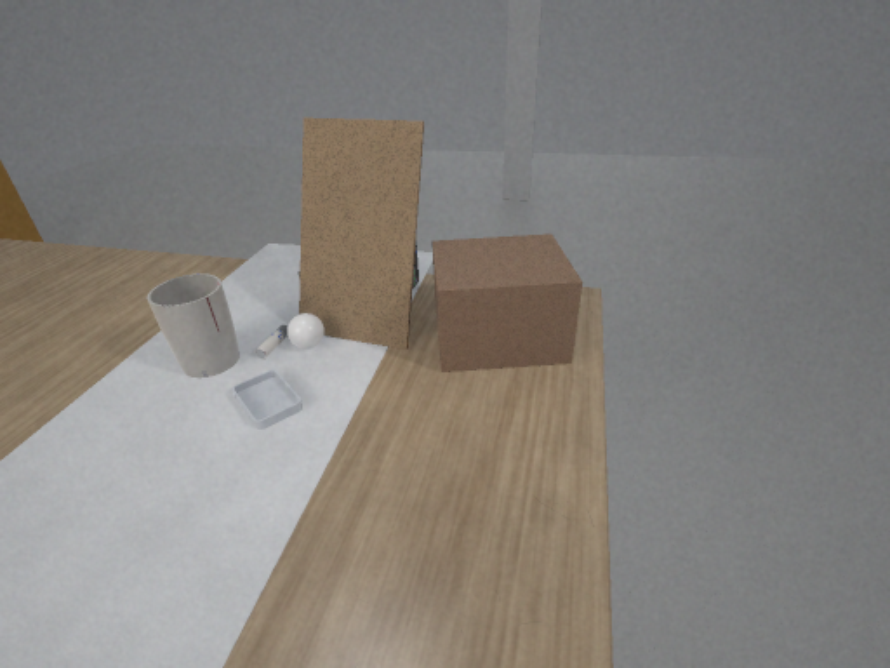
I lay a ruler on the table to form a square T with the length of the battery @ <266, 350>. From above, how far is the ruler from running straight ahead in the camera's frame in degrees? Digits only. 73
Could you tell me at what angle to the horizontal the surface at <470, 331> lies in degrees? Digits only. 90
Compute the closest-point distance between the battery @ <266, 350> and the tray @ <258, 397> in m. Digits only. 0.04
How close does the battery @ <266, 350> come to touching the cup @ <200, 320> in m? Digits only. 0.02
